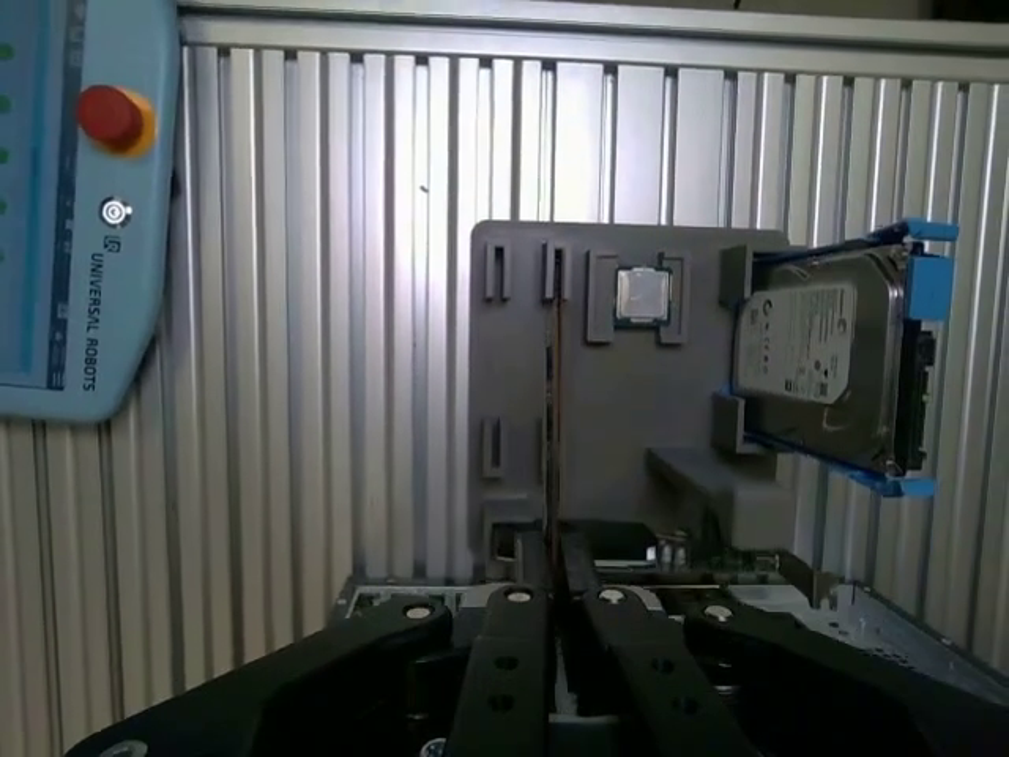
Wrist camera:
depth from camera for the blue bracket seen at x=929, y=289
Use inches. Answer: 10 in.
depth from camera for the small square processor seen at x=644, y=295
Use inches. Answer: 15 in.
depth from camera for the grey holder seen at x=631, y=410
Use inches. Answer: 16 in.
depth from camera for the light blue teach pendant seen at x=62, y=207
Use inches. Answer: 14 in.
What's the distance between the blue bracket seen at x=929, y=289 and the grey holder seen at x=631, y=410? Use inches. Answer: 7 in.
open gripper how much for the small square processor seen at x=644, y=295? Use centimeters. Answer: 3 cm.
